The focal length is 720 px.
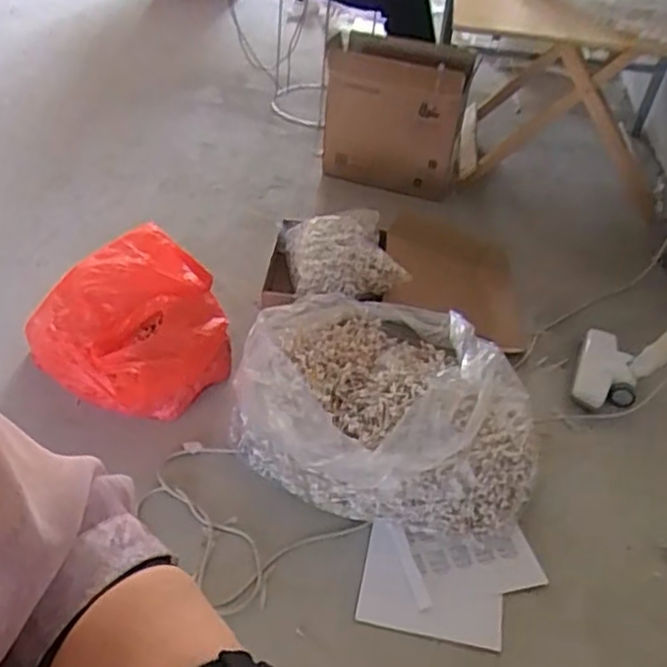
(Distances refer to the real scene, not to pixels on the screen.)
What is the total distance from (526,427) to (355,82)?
4.455 ft

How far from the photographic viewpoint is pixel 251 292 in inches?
66.40

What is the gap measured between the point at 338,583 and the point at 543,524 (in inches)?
14.56

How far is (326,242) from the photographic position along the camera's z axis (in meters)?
1.613

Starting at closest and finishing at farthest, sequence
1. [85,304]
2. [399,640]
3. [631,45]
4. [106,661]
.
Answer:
[106,661] < [399,640] < [85,304] < [631,45]

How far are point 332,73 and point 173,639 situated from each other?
2.315 metres

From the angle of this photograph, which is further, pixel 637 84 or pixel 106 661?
pixel 637 84

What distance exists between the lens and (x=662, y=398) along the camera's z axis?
1.436m

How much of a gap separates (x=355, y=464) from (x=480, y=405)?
246mm

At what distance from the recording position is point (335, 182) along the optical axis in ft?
7.244

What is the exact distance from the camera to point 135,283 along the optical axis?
1.358 meters

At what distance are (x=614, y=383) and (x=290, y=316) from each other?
0.684 m

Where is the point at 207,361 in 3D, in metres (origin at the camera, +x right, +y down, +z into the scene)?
(-0.237, 0.052, 1.345)

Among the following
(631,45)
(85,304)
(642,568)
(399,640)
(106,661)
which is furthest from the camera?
(631,45)

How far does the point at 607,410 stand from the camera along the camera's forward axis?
4.727ft

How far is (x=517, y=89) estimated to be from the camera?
8.383 ft

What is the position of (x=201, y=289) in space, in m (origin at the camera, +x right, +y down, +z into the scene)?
(-0.267, -0.090, 1.446)

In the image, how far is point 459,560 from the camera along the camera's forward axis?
3.815ft

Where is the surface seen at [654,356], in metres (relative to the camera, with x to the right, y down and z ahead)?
(0.641, 0.045, 1.437)

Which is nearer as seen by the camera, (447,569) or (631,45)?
(447,569)

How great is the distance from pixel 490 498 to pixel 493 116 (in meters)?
1.775

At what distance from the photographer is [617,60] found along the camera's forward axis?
2.104m

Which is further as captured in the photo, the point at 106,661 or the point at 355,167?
the point at 355,167
